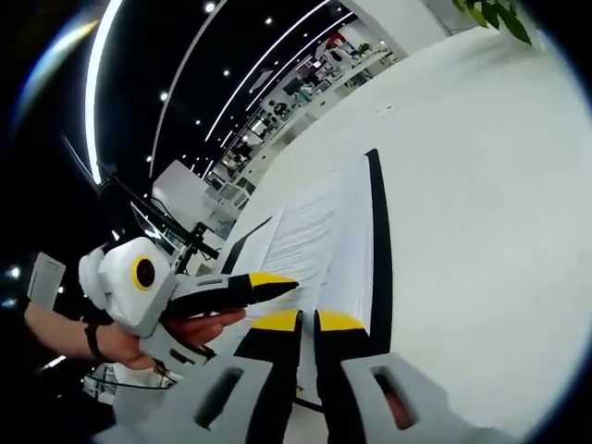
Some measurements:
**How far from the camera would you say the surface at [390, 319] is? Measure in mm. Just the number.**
113

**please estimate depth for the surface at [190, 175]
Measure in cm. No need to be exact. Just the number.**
422

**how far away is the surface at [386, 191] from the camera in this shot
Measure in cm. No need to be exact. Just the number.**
20

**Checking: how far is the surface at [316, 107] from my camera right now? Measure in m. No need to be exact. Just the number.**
1.97

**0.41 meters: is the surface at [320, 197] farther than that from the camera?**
No

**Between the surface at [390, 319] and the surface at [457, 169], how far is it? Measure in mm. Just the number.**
142

